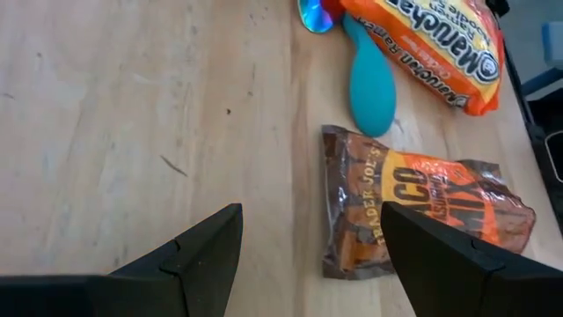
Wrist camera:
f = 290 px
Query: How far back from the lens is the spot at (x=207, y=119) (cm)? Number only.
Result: 13.4
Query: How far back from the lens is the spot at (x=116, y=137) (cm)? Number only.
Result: 11.5
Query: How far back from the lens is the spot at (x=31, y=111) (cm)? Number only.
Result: 10.6
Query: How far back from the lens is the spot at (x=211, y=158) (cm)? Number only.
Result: 12.8
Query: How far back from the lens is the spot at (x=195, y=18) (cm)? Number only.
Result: 14.9
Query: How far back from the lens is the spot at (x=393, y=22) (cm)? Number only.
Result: 17.5
